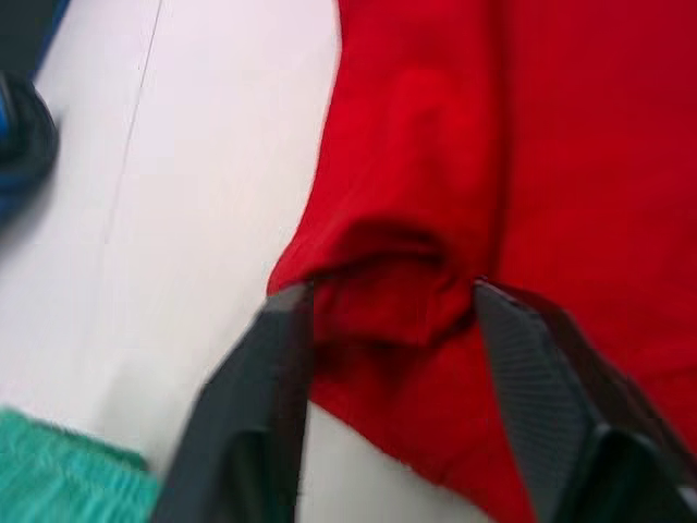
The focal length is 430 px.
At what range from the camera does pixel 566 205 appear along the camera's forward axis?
3.93 inches

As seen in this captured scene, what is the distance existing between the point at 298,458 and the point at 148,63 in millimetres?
340

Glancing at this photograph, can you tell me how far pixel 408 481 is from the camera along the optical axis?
0.321 feet

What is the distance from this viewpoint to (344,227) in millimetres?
101

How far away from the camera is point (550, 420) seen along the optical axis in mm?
65

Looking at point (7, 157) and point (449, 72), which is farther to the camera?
point (7, 157)

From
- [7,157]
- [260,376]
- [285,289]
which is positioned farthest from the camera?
[7,157]

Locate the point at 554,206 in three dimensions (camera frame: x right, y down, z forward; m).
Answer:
(0.048, -0.013, 0.100)

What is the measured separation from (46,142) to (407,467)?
33.5cm

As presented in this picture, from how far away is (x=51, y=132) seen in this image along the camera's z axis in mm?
309

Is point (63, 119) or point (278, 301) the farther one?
point (63, 119)

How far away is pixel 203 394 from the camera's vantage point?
2.57 inches

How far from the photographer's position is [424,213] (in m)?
0.098

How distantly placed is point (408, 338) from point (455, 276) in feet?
0.059

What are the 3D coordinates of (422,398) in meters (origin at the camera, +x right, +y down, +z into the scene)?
(0.016, 0.030, 0.095)

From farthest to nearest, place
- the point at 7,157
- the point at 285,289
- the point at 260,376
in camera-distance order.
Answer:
the point at 7,157
the point at 285,289
the point at 260,376

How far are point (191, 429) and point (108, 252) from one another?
0.253m

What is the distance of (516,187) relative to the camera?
0.346ft

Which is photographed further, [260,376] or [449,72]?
[449,72]

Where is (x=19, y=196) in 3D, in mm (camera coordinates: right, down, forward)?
(-239, -47, 306)

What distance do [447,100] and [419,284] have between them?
51 mm

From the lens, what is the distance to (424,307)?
99 mm

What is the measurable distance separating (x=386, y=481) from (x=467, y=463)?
25 mm
